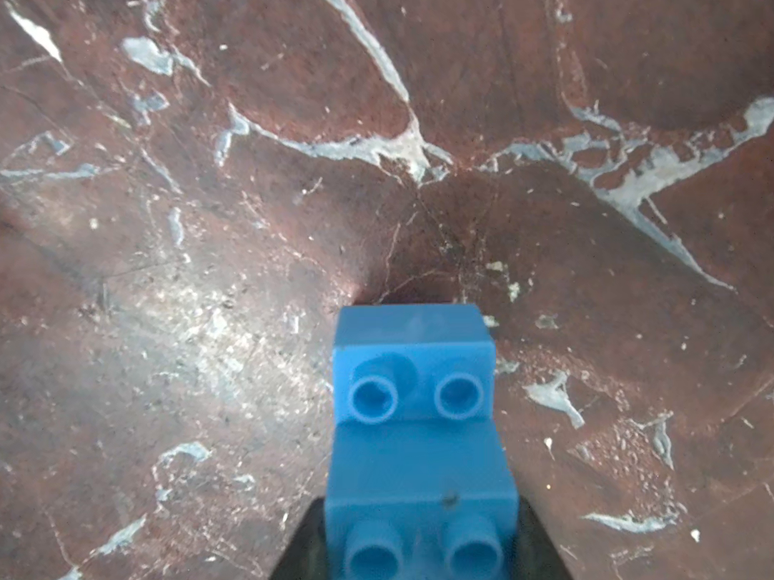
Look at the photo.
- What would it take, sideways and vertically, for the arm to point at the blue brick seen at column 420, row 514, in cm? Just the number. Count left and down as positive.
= (0.0, -1.6)
